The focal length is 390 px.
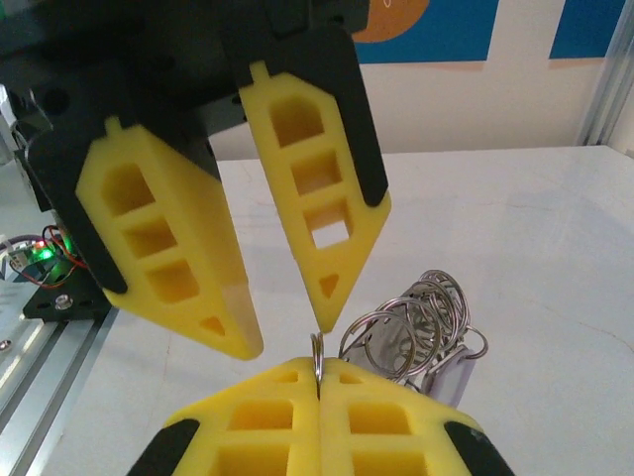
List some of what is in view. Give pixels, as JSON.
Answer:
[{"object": "thin metal ring", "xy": [318, 347]}]

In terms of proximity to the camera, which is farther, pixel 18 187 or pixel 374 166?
pixel 18 187

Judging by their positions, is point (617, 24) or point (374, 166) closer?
point (374, 166)

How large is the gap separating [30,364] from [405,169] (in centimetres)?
50.0

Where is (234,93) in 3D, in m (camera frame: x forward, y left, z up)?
(0.120, 0.025, 0.044)

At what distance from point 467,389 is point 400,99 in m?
0.517

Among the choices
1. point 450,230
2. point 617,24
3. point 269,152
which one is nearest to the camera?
point 269,152

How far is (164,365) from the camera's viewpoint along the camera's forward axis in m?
0.292

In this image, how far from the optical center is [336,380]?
0.079 m

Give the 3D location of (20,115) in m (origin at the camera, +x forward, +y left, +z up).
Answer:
(0.293, 0.224, 0.093)

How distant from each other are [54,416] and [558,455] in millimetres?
324

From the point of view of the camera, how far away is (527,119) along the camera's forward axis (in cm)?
69.9

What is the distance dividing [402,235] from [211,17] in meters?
0.374

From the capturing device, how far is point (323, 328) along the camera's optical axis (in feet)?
0.318

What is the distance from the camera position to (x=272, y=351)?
0.301 meters

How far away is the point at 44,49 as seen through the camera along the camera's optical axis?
0.078 m

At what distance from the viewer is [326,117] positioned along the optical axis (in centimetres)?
8.4

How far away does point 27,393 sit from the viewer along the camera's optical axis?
27.6 cm
